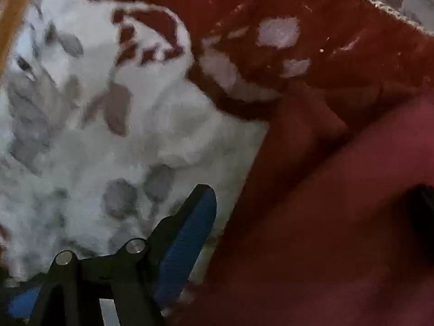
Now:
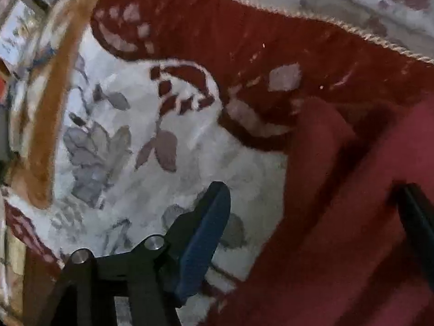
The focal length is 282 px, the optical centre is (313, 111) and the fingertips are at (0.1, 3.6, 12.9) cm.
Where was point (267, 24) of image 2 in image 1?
out of view
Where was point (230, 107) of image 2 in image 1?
[204, 60]
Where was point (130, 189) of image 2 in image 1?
[72, 152]
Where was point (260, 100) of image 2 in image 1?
[246, 54]
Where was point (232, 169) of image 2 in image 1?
[199, 139]
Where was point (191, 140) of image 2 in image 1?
[149, 97]
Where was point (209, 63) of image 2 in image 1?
[183, 10]
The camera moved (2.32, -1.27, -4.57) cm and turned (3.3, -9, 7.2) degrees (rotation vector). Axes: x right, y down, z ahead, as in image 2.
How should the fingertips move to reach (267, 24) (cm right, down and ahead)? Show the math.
Match in image 1: out of view, so can't triangulate
Estimated depth ≈ 28.4 cm
Right of the camera ≈ -4.9 cm
Down from the camera ≈ -9.0 cm
From the fingertips = (right, down, depth) - fingertips = (-4.9, -9.0, 28.4) - (0.1, 3.6, 12.9) = (-5.0, -12.6, 15.5) cm
Would closing now pinch that exact spot? no
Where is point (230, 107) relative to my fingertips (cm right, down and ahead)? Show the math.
Match in image 1: (204, 60)
Lens distortion: too large to triangulate
Estimated depth ≈ 22.6 cm
Right of the camera ≈ -6.9 cm
Down from the camera ≈ -0.3 cm
From the fingertips = (right, down, depth) - fingertips = (-6.9, -0.3, 22.6) - (0.1, 3.6, 12.9) = (-7.0, -3.9, 9.7) cm
Would closing now pinch that exact spot? no
